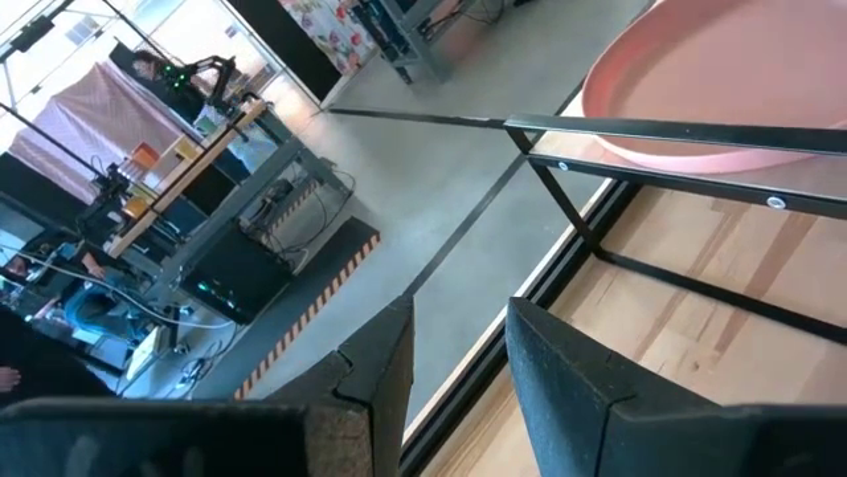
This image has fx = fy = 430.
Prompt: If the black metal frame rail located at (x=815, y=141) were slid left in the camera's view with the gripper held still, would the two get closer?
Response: yes

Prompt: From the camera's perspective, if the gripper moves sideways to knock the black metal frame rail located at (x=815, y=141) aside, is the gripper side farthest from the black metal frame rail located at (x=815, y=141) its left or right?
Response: left

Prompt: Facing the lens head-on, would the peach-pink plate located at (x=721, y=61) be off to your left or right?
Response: left

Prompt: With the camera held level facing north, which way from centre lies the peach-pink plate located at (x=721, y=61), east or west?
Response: east

